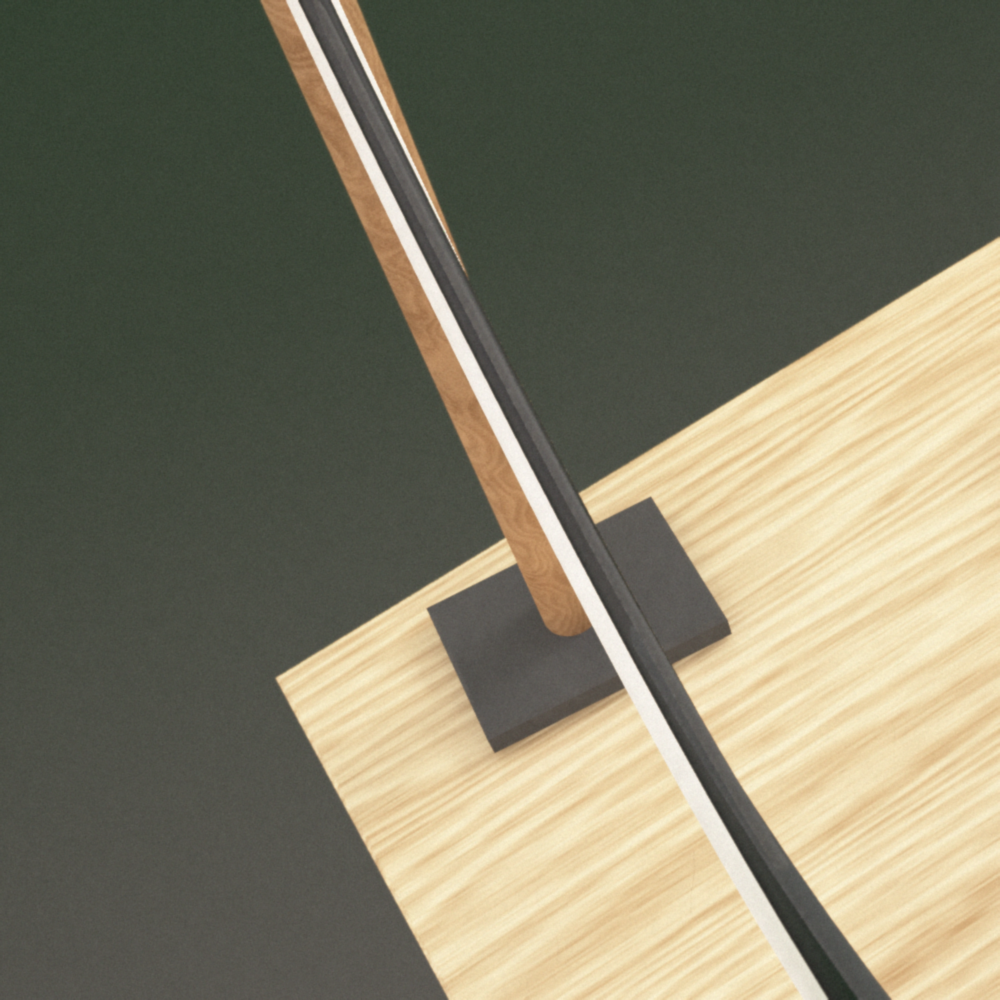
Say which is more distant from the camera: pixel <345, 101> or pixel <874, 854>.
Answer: Pixel <874, 854>
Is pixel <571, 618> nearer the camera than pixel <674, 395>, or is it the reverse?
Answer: Pixel <571, 618>
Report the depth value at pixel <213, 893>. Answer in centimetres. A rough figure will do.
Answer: 161 cm
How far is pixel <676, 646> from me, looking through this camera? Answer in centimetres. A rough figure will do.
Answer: 70 cm
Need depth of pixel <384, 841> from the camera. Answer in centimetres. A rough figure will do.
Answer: 69 cm
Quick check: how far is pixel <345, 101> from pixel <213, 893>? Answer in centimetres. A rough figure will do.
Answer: 126 cm
